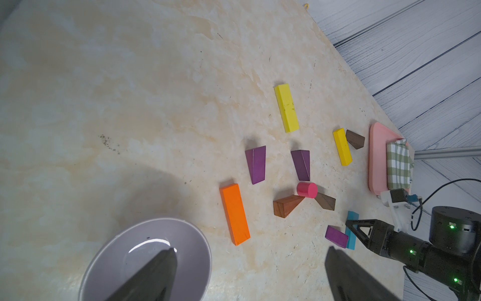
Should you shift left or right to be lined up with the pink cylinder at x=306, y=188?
Right.

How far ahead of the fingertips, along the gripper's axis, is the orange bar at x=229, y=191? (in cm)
Around 15.5 centimetres.

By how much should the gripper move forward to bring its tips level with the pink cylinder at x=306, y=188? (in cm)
Around 21.7 centimetres.

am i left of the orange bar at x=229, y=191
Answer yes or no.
No.

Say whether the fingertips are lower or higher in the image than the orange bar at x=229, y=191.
Lower.

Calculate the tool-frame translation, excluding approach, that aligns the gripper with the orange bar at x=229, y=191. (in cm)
2.6 centimetres left / 7.6 centimetres down.

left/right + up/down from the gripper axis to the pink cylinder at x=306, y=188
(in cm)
12.1 centimetres right / 11.5 centimetres down.

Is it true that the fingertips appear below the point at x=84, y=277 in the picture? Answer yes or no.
No.

